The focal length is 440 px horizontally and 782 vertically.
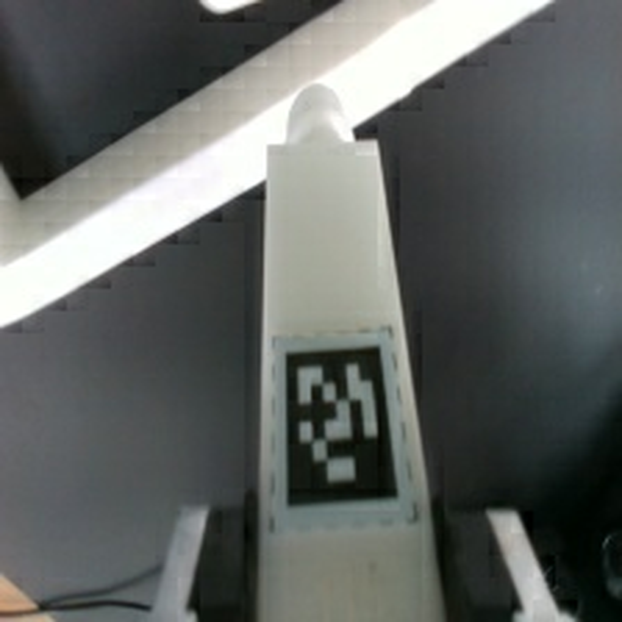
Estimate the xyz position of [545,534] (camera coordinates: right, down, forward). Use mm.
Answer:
(266, 149, 509)

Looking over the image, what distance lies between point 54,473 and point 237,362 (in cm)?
15.0

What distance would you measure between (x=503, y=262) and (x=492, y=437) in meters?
0.131

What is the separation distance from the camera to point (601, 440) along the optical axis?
1.459ft

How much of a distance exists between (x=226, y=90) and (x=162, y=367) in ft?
0.444

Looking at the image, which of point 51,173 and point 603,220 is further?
point 603,220

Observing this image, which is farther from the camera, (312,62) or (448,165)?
(448,165)

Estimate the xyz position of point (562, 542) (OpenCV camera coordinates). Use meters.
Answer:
(0.291, 0.157, 0.519)

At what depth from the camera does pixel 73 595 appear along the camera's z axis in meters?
0.405

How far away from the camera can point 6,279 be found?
21.6 cm

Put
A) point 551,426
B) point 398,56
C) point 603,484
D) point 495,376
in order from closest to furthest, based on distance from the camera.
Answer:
point 398,56
point 495,376
point 551,426
point 603,484

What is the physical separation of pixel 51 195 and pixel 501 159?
0.842 feet

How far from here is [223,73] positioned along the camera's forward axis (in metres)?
0.222

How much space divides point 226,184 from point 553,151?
205mm

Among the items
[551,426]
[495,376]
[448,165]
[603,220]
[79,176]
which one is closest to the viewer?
[79,176]

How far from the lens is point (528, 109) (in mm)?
261

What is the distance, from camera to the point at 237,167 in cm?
21.0

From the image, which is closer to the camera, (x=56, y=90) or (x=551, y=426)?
(x=56, y=90)

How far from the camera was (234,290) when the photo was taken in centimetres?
28.3

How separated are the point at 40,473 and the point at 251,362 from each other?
0.546 ft

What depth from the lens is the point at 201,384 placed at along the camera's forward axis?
12.45 inches

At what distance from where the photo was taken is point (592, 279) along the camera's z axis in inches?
13.24

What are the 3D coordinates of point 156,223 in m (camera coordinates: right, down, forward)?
(-0.078, -0.023, 0.216)
